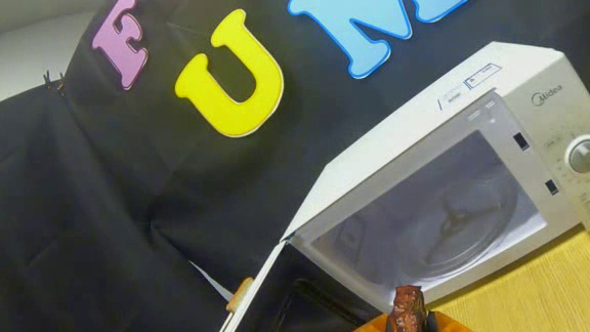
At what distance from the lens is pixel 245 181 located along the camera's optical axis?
0.902 m

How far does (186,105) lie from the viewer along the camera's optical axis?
2.936 feet

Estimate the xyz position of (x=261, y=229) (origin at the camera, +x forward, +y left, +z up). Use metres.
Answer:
(0.938, 0.101, -0.199)

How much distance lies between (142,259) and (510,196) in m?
1.002

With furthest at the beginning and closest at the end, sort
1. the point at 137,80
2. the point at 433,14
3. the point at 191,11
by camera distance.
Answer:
the point at 137,80 > the point at 191,11 > the point at 433,14

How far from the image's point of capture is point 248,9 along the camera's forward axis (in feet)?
2.429

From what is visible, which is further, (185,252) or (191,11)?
(185,252)

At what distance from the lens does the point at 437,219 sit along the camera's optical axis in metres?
0.488

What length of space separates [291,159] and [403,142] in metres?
0.513

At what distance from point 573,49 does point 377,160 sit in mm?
488

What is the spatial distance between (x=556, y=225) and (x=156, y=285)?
3.362ft

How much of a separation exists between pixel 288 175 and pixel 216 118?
10.27 inches

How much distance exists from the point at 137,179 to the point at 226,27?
0.594m

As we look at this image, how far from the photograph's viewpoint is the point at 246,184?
35.60 inches

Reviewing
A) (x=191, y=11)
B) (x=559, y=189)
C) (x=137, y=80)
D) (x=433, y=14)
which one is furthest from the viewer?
(x=137, y=80)

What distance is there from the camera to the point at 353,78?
705 millimetres

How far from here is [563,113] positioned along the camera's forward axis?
0.218 m

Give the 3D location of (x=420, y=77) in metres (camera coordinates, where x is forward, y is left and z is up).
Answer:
(0.639, -0.248, 0.216)

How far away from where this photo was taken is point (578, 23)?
1.327ft

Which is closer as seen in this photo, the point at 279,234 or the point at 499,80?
the point at 499,80

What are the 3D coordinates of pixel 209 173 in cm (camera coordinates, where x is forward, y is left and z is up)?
(93.2, 24.5, -2.1)

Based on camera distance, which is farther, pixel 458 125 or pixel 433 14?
pixel 433 14

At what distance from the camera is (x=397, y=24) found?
0.612 metres
